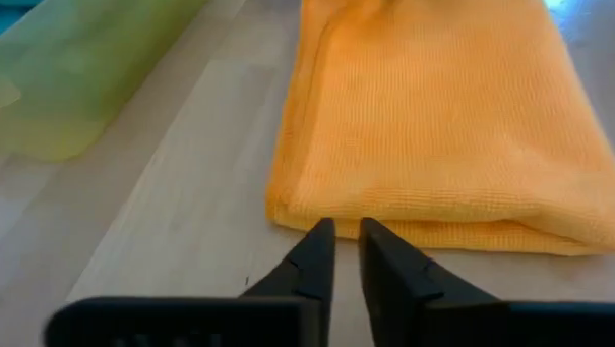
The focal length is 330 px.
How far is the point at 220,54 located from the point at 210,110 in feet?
0.169

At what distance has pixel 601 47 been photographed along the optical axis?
0.649 ft

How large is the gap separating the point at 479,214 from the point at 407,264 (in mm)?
74

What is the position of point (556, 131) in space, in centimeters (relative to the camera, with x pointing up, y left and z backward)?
(1.9, -11.5, -14.7)

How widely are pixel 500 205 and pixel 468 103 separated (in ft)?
0.199

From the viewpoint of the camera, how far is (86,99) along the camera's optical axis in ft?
0.579

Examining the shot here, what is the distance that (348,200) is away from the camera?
5.39 inches

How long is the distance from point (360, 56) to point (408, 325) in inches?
6.32

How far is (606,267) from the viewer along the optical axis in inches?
5.06

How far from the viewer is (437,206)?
13.2 cm

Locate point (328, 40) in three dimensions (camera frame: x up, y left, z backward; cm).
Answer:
(7.9, -1.3, -19.6)

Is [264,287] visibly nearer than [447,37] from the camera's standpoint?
Yes

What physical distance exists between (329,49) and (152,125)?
111 mm

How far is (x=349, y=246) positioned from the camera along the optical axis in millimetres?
143

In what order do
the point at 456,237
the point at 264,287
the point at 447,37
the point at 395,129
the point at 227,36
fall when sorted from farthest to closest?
the point at 227,36, the point at 447,37, the point at 395,129, the point at 456,237, the point at 264,287

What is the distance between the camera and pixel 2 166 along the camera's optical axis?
0.602 ft

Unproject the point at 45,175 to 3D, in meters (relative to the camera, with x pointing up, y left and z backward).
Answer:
(-0.001, 0.140, -0.177)

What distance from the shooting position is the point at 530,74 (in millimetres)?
168

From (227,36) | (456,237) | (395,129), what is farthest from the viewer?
(227,36)

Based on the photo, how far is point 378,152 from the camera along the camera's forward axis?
5.95 inches

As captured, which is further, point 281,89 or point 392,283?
point 281,89

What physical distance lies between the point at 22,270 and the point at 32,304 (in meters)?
0.019
